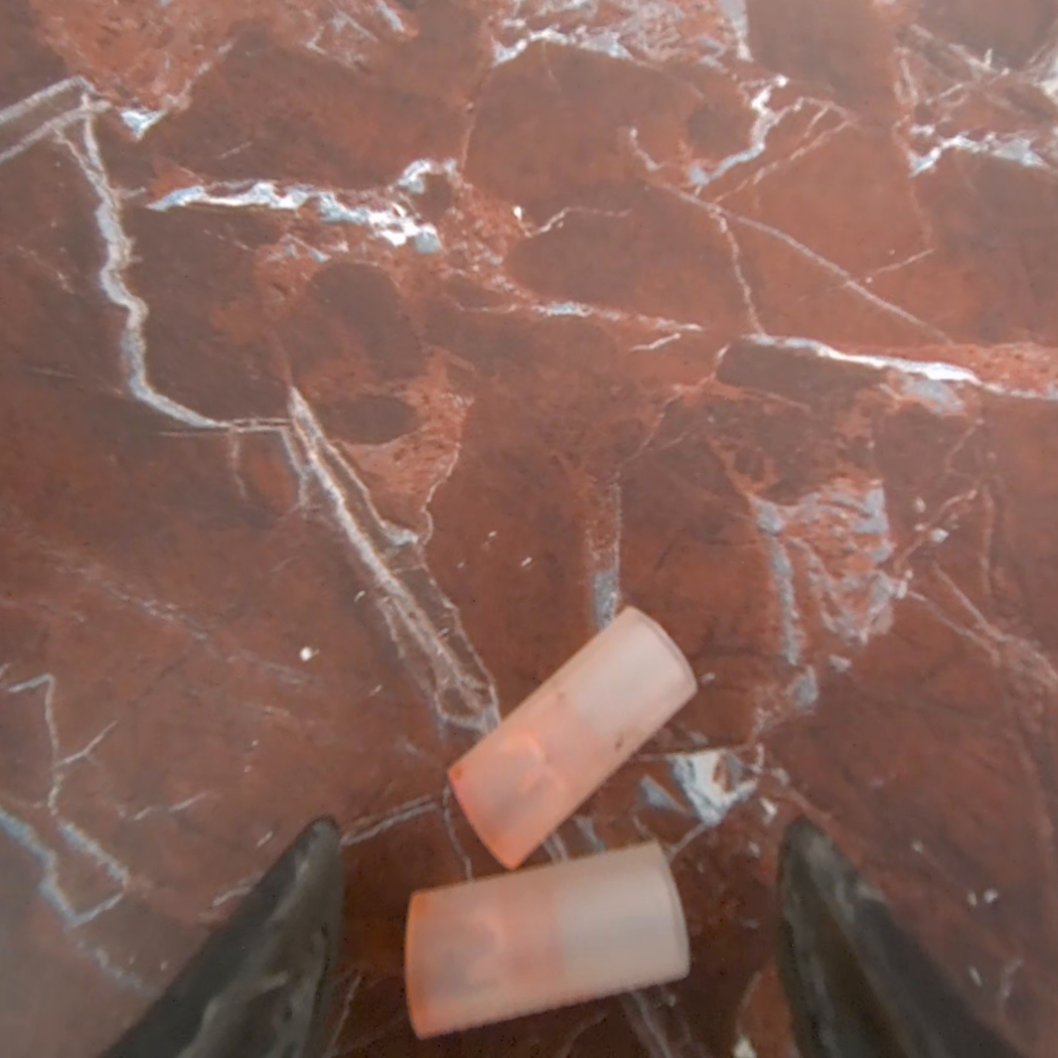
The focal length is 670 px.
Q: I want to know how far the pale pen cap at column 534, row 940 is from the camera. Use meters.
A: 0.09 m
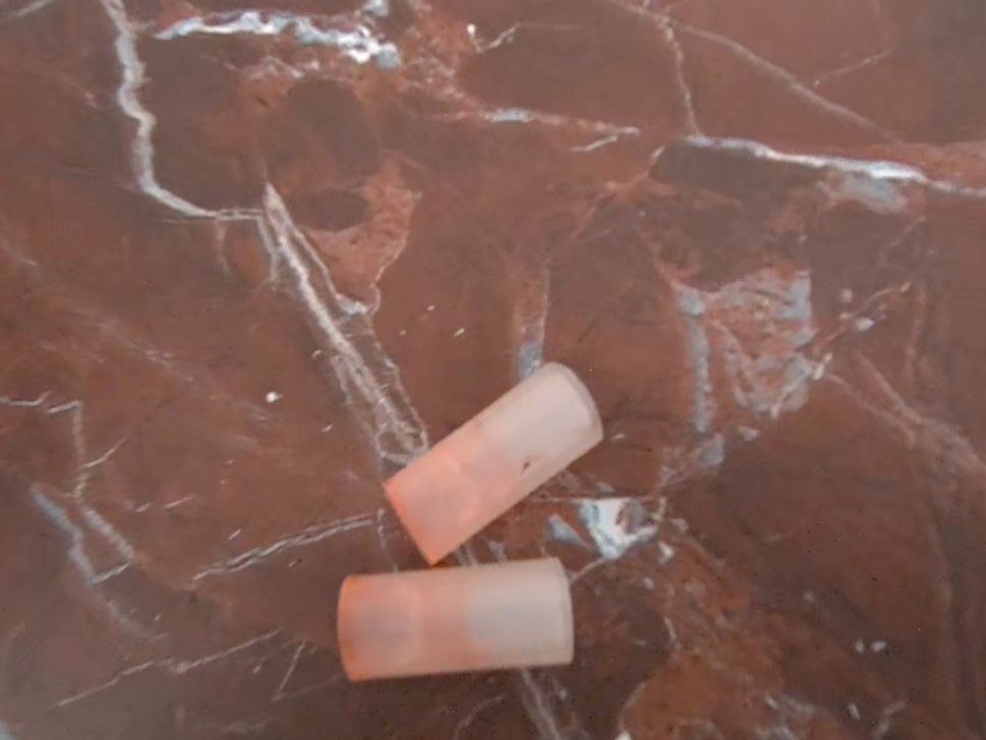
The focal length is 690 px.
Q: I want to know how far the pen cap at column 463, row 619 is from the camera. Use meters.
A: 0.11 m
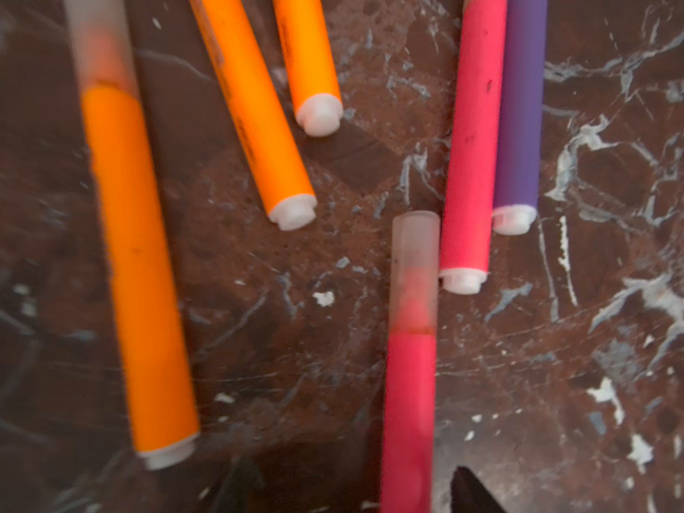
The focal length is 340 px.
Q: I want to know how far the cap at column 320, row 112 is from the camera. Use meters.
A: 0.11 m
